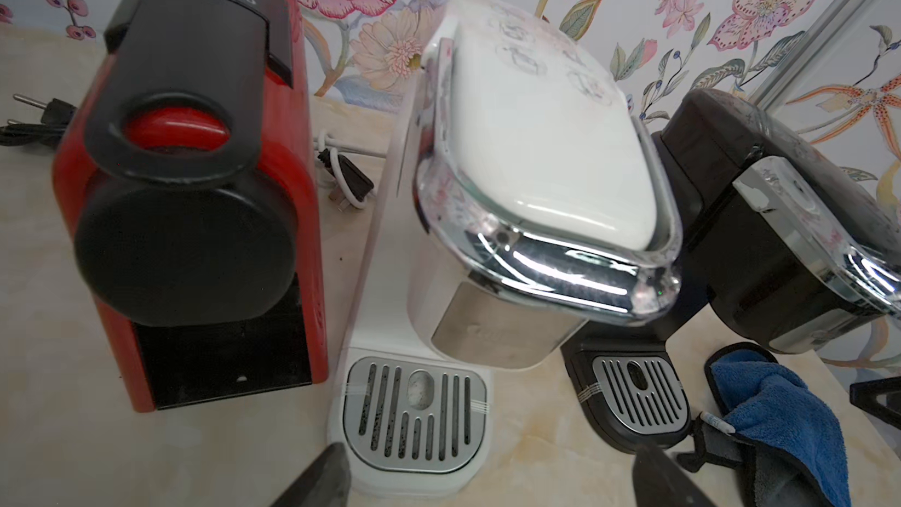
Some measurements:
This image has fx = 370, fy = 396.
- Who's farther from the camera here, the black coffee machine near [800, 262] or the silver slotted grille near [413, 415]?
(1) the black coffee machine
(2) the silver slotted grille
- 2
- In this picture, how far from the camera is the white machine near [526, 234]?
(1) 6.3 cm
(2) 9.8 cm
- 2
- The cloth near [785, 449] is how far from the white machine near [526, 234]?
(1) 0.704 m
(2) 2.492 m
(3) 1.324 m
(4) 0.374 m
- 4
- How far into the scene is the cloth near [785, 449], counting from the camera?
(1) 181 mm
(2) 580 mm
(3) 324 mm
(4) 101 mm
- 3
